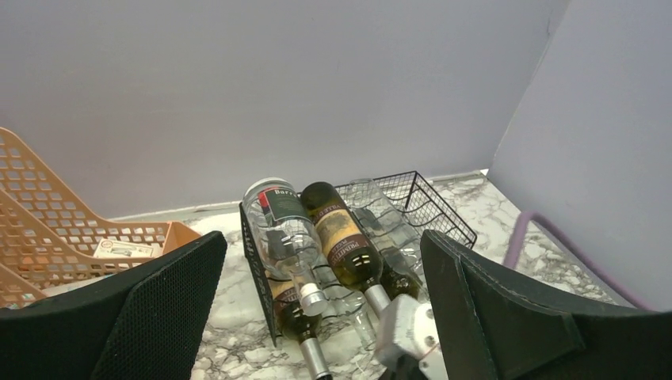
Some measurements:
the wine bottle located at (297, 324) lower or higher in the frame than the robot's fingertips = lower
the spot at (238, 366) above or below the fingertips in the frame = below
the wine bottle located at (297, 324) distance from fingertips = 0.414 metres
